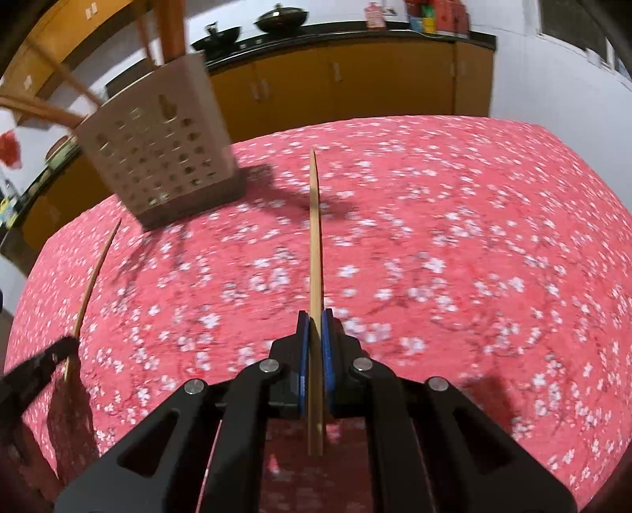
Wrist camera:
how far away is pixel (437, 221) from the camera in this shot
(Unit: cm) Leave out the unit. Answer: 16.3
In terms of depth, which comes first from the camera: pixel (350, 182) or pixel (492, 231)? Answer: pixel (492, 231)
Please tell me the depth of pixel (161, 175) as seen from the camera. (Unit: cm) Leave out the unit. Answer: 18.1
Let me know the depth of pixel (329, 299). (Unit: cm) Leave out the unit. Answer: 13.9
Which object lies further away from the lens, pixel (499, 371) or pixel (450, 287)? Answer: pixel (450, 287)
